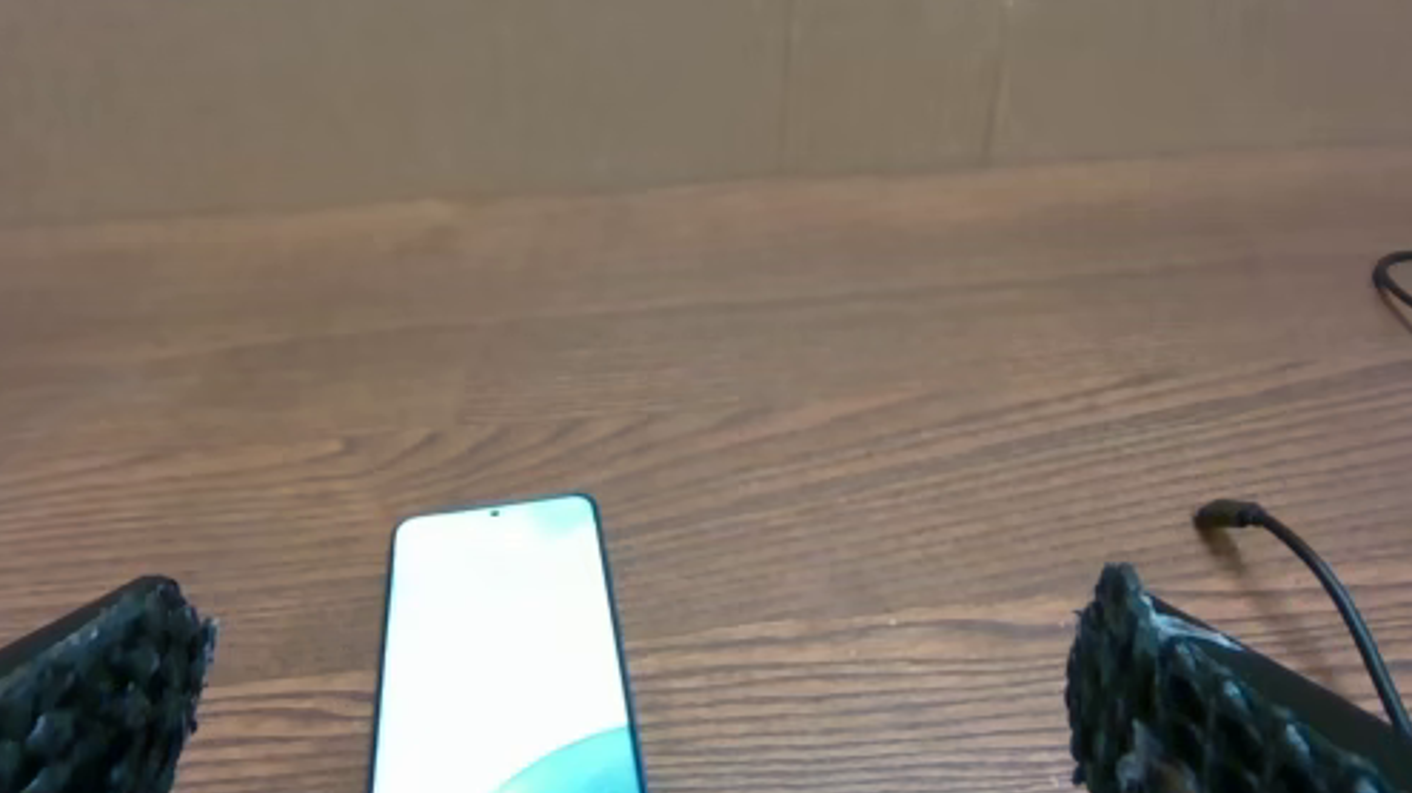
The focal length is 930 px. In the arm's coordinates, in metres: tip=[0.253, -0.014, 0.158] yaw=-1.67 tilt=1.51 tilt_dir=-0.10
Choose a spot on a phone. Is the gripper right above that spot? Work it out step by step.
Phone: pixel (503, 663)
Spot straight below the gripper: below the picture
Offset right in the picture ≈ -0.046 m
Offset up in the picture ≈ 0.130 m
Picture right, in the arm's axes = (cos(yaw), sin(yaw)) = (cos(-1.67), sin(-1.67)) = (-0.099, -0.995)
Picture up, in the arm's axes = (-sin(yaw), cos(yaw)) = (0.995, -0.099)
Move = offset right × picture right + offset up × picture up = -0.046 × (-0.099, -0.995) + 0.130 × (0.995, -0.099) = (0.134, 0.033) m
New position = tip + move = (0.253, -0.014) + (0.134, 0.033) = (0.387, 0.019) m
Distance to move = √(0.134² + 0.033²) = 0.138 m
Lined up (within 0.02 m)? 0.138 ≥ 0.02, so no
